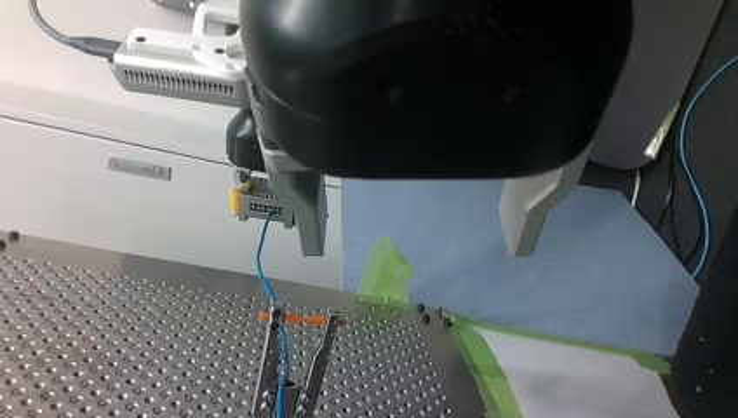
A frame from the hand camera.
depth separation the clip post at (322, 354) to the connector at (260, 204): 16.4 centimeters.
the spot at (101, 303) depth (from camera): 53.0 centimeters.
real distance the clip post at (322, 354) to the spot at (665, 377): 63.0 centimeters.
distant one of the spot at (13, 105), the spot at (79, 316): The spot at (13, 105).
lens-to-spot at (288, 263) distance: 105.6 centimeters.
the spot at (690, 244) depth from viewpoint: 101.1 centimeters.
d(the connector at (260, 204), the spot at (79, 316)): 22.1 centimeters.
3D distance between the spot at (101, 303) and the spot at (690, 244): 99.7 centimeters.
